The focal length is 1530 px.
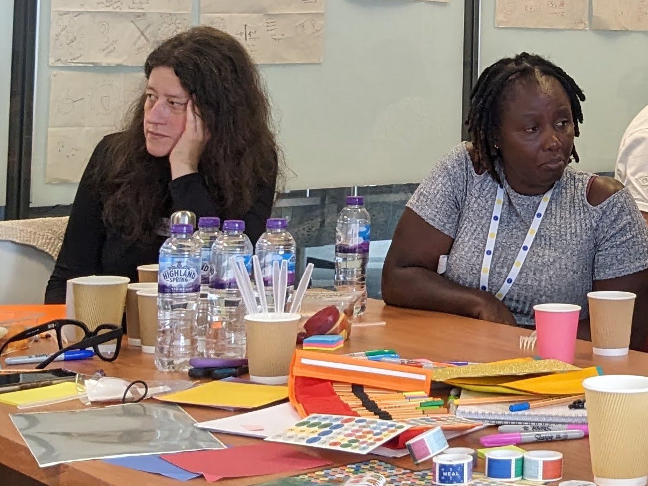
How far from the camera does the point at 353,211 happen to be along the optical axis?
3185 mm

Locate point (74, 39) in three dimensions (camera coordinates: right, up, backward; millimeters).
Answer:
(-731, 614, -4786)

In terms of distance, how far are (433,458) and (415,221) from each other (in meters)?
1.59

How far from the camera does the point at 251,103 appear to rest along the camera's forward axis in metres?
3.76

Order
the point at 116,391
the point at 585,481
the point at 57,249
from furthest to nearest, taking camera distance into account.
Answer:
1. the point at 57,249
2. the point at 116,391
3. the point at 585,481

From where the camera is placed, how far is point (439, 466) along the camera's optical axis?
1863 millimetres

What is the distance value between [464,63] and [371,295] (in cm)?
96

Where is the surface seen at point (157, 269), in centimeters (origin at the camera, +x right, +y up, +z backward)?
(-29, -5, -282)

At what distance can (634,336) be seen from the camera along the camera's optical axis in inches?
136

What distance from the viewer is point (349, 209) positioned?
10.9 feet

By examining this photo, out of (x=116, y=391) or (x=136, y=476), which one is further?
(x=116, y=391)

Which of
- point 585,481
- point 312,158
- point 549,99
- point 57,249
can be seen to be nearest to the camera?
point 585,481

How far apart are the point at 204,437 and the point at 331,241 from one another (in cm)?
321

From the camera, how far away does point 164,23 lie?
492cm

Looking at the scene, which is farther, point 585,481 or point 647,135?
point 647,135

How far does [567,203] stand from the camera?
134 inches

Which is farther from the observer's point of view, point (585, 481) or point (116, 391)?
point (116, 391)

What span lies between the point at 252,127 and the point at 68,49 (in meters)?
1.23

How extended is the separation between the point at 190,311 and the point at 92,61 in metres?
2.27

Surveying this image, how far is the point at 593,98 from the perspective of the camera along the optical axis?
5.94 m

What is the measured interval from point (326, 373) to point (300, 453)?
317 millimetres

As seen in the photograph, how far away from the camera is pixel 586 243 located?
133 inches

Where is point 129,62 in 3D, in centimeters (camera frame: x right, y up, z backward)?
(-58, 56, -489)
